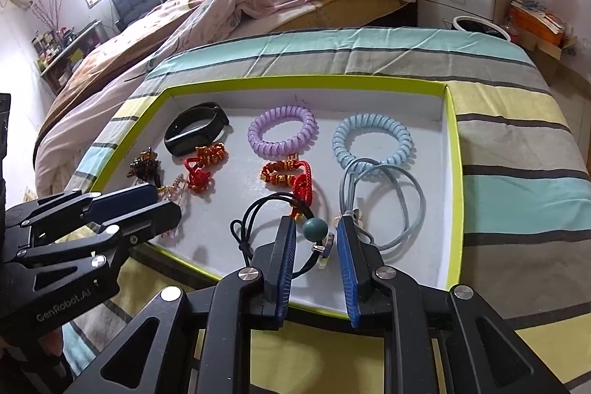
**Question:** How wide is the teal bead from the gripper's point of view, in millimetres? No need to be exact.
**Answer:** 13 mm

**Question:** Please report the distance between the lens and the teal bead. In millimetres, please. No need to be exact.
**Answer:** 128 mm

